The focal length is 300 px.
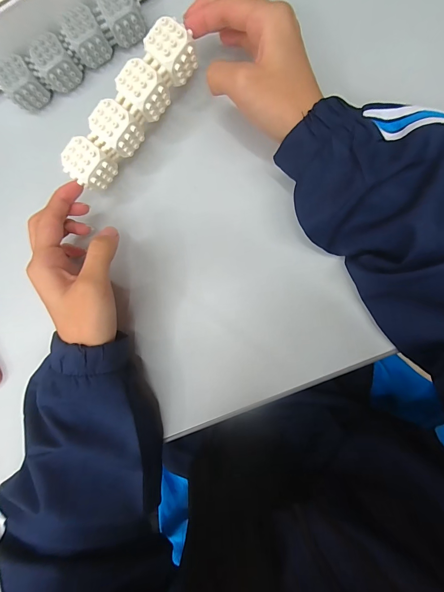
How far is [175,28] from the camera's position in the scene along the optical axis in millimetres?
226

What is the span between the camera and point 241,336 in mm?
282

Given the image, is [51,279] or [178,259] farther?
[178,259]

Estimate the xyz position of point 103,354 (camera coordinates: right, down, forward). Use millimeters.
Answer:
(-94, 47, 236)

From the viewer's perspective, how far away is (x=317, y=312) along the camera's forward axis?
0.275 metres

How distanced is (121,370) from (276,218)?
0.634 ft

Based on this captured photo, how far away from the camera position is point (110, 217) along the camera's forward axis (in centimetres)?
29.2

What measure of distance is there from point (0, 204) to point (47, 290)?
20.4 cm

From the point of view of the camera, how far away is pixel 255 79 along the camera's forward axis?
0.200 metres

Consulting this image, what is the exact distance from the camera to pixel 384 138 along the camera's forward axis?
0.742ft

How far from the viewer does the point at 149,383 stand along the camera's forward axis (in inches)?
11.40

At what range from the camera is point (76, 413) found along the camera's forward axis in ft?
0.762

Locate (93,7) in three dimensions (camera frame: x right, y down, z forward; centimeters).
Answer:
(-11.3, -25.4, 26.0)

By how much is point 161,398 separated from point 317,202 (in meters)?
0.225

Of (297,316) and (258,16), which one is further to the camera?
(297,316)

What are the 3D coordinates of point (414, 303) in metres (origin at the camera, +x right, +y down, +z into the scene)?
(0.152, 0.006, 0.235)

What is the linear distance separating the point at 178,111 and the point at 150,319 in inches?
8.00

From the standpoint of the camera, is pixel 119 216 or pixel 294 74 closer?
pixel 294 74

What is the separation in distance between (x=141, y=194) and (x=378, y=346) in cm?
26.4

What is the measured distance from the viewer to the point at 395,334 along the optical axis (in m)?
0.255

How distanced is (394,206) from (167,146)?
0.678 feet
